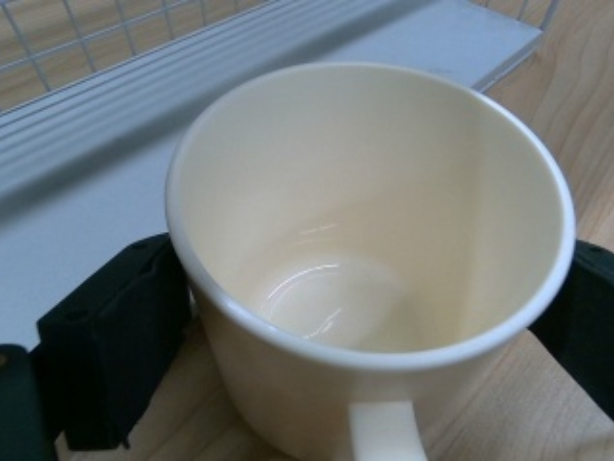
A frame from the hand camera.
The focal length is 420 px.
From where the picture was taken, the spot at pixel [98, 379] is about 6.5 cm away.
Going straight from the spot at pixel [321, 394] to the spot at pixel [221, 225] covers 5.1 cm.
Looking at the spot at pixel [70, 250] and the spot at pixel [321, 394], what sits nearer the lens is the spot at pixel [321, 394].
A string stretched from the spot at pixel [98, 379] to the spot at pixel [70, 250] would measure 11.1 cm.
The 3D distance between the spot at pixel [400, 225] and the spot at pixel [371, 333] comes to 4.0 cm.
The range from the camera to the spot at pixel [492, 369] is 15.2 cm.
